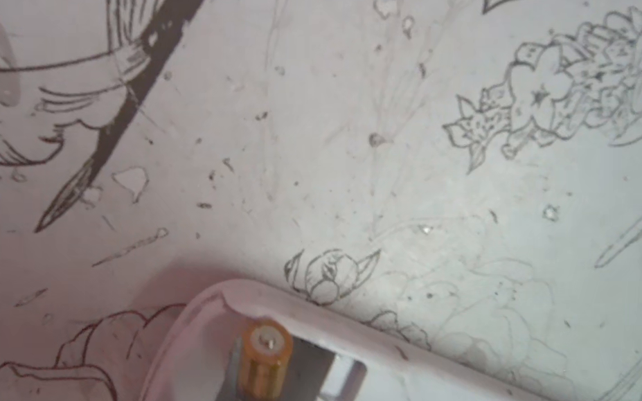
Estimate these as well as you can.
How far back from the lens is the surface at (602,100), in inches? About 5.3 inches.
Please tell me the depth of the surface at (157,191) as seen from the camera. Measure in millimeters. About 107 millimeters.
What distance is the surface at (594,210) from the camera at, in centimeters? About 14.2 centimeters.
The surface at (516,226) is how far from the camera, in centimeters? About 13.6 centimeters.
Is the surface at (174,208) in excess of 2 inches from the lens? Yes.
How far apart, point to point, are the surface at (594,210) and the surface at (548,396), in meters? About 0.054 meters.
